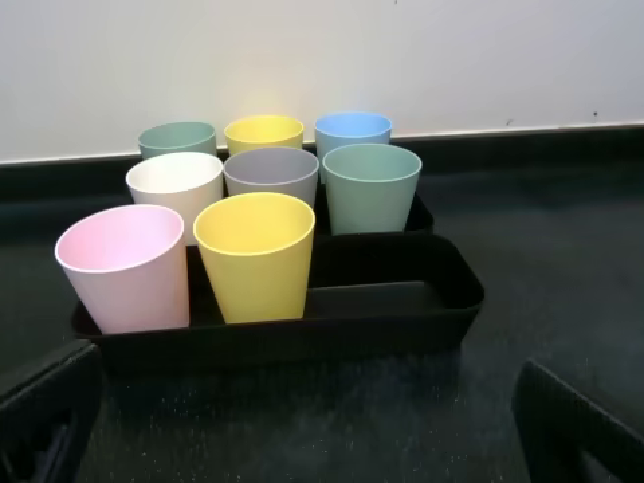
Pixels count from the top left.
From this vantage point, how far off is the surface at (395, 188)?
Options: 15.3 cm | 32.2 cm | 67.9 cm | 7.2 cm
32.2 cm
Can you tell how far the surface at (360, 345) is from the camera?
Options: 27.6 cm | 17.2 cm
27.6 cm
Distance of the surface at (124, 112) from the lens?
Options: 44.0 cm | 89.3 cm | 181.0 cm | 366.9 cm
44.0 cm
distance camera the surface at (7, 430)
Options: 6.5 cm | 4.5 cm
6.5 cm
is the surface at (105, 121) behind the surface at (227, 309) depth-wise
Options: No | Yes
Yes
